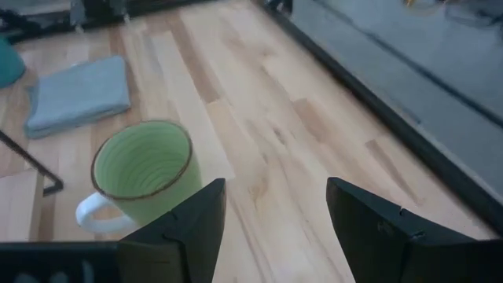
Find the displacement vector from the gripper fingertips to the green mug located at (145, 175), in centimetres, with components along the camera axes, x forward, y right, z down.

(17.0, -12.7, 1.7)

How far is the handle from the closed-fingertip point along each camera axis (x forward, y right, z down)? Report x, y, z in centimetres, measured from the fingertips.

(11.4, -14.7, 3.3)

